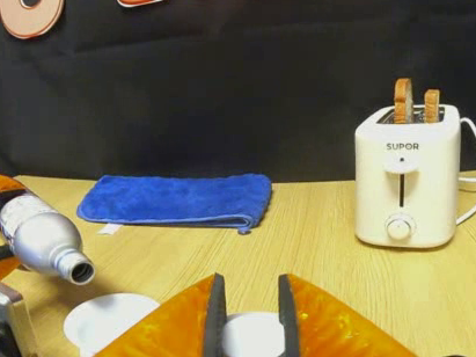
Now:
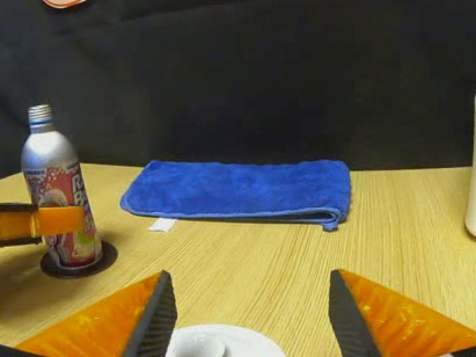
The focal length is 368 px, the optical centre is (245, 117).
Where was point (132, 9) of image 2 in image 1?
[84, 42]
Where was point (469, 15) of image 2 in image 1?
[372, 45]
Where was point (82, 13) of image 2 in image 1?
[42, 44]
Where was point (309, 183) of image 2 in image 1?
[232, 194]
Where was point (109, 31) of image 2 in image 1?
[65, 61]
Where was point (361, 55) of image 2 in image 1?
[275, 83]
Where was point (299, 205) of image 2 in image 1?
[220, 212]
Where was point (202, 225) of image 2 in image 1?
[141, 229]
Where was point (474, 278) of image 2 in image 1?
[352, 275]
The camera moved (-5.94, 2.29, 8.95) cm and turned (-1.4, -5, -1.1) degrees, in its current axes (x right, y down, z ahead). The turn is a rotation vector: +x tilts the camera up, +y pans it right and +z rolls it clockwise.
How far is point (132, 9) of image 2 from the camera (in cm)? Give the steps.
Same point in image 1: (84, 42)
Lens distortion: too large to triangulate
Depth by eye ≈ 58.4 cm
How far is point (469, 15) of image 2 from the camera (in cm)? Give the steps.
Same point in image 1: (372, 45)
Lens distortion: too large to triangulate
Depth by eye ≈ 39.9 cm
